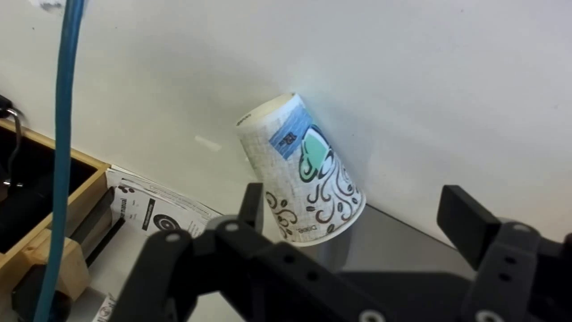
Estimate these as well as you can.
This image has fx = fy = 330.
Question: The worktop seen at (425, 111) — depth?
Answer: ~270 millimeters

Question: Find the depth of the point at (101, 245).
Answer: ~457 millimeters

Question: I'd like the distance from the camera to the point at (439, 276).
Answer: ~94 millimeters

